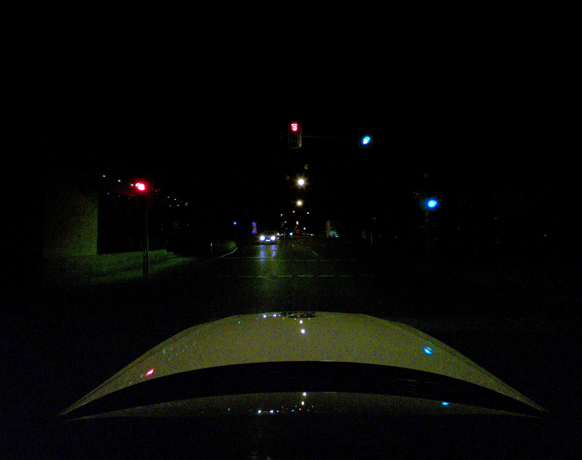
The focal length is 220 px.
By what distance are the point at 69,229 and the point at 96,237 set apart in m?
0.86

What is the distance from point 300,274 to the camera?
753cm

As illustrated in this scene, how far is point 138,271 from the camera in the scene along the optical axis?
26.3ft

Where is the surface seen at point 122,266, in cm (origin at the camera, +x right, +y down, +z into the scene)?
(-659, 141, 833)

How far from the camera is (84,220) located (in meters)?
6.91

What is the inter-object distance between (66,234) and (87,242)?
70cm

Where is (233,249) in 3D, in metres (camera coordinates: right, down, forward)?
(-4.70, 1.57, 16.68)

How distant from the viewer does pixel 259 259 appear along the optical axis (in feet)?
38.8

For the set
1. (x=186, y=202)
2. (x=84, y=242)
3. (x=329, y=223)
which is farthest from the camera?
(x=329, y=223)

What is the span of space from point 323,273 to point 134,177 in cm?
732

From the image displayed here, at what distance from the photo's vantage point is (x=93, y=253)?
7188 mm

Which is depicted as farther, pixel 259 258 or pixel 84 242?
pixel 259 258

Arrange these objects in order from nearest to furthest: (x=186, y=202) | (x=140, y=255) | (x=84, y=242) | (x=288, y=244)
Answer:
1. (x=84, y=242)
2. (x=140, y=255)
3. (x=186, y=202)
4. (x=288, y=244)

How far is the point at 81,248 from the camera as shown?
22.3 ft

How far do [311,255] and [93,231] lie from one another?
10.00 m

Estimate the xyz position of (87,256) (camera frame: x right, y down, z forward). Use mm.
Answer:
(-6672, 886, 7002)

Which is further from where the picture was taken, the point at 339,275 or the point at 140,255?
the point at 140,255

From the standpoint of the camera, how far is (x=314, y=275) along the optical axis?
7.33 m

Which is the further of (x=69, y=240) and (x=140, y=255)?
(x=140, y=255)

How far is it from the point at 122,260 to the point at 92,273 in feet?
4.12

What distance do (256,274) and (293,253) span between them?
6961 millimetres

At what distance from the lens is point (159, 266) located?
928 centimetres

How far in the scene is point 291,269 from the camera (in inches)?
336
